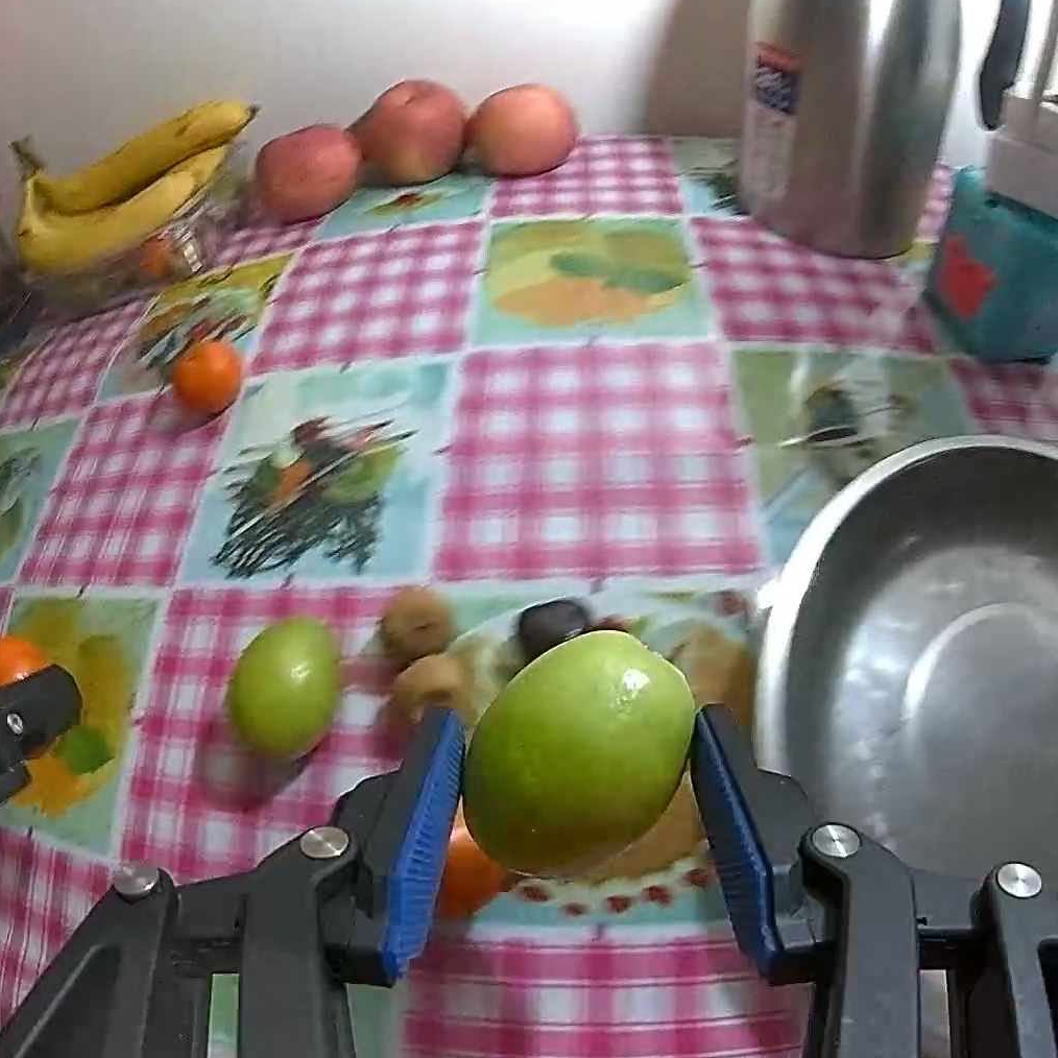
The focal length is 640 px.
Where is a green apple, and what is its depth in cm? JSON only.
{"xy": [580, 764], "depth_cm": 9.8}
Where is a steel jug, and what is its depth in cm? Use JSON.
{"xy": [862, 49], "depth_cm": 22.2}
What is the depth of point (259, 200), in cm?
36.5
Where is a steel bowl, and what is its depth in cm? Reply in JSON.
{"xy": [1008, 674], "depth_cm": 20.2}
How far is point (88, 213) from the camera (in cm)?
33.3
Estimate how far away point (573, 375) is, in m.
0.28
